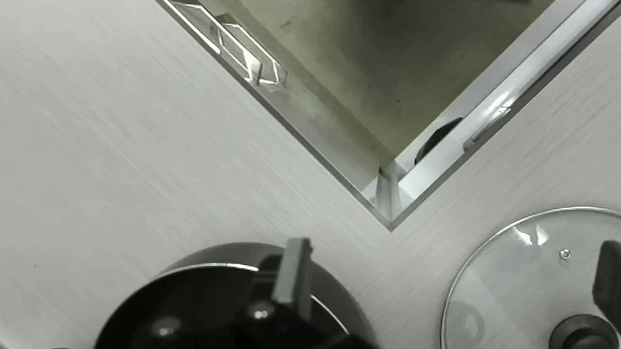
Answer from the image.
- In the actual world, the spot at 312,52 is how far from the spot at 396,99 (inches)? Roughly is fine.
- About 11 in, straight-line.
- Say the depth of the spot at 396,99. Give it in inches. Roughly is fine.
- I'd say 58 in.
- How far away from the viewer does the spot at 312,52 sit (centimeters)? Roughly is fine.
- About 148 cm.
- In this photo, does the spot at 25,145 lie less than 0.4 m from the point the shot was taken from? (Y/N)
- N.
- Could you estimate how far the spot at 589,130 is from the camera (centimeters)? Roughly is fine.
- 46 cm from the camera.
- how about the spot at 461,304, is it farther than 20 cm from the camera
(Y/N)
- Y.
